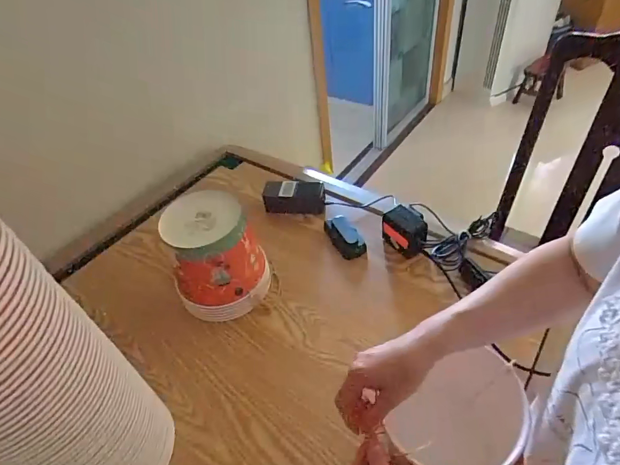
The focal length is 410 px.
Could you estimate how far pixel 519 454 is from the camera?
40.5cm

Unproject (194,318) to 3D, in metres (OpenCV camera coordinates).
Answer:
(-0.203, 0.151, 0.721)

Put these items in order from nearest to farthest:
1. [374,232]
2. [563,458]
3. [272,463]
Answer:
[563,458] → [272,463] → [374,232]

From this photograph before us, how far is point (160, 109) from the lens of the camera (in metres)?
1.10

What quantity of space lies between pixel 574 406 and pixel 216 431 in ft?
1.49

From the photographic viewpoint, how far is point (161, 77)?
1006mm

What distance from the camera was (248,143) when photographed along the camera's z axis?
5.208 ft

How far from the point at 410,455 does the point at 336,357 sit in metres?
0.24

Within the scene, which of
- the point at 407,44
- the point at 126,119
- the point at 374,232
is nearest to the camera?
the point at 374,232

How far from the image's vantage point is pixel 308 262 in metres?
0.80

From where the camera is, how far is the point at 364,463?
16.46 inches

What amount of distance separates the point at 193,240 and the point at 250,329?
184 mm

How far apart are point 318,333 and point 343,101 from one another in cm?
242.7

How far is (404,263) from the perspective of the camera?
769mm

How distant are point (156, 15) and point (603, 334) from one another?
86.3 cm

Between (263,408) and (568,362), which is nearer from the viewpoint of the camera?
(568,362)

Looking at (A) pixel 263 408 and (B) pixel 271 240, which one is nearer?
(A) pixel 263 408

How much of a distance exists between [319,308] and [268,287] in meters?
0.10

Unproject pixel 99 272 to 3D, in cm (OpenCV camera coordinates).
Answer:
(-40.5, 7.8, 79.5)

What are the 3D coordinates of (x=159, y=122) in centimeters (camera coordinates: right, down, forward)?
(-41.8, -30.4, 114.1)

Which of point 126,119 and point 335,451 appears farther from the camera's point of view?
point 126,119

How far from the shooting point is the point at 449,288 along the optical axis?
0.72 meters

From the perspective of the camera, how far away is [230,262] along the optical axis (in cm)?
64.1
